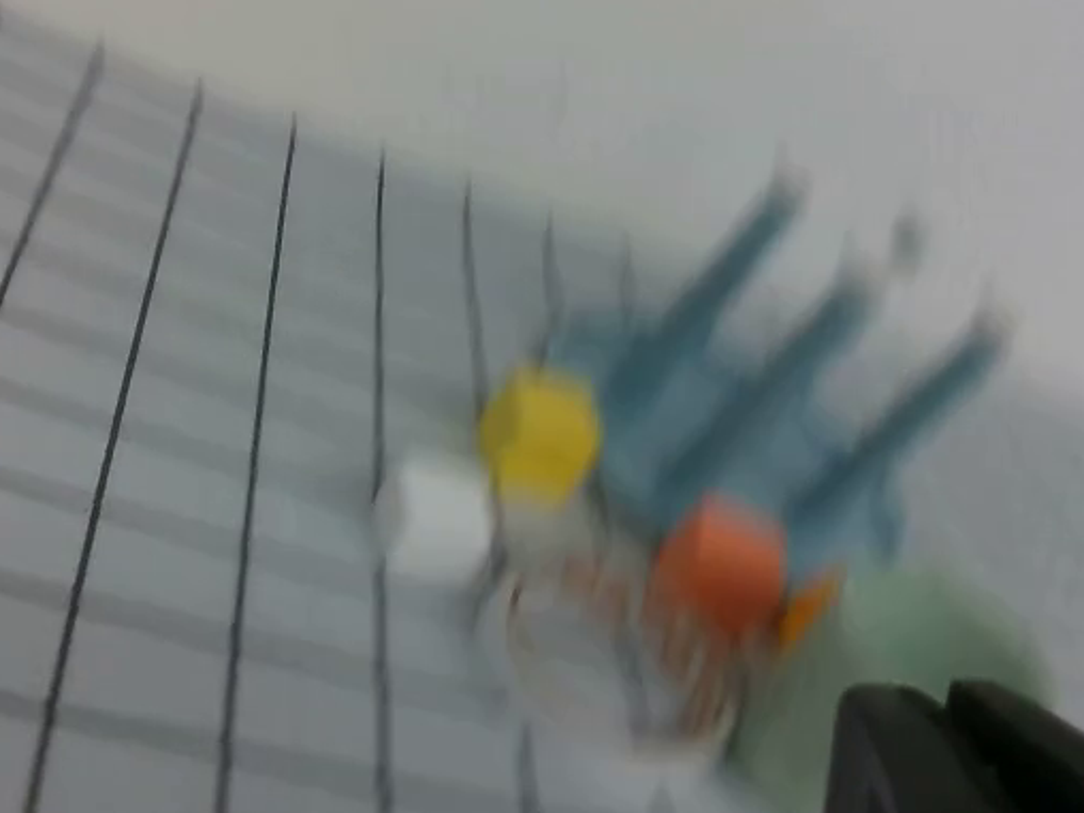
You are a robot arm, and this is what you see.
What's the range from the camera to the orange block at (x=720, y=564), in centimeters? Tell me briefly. The distance between the lens and the orange block at (x=720, y=564) is 48.3 cm.
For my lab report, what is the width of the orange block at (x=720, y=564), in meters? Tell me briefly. To fit around the orange block at (x=720, y=564), the fingers should spread 0.047 m.
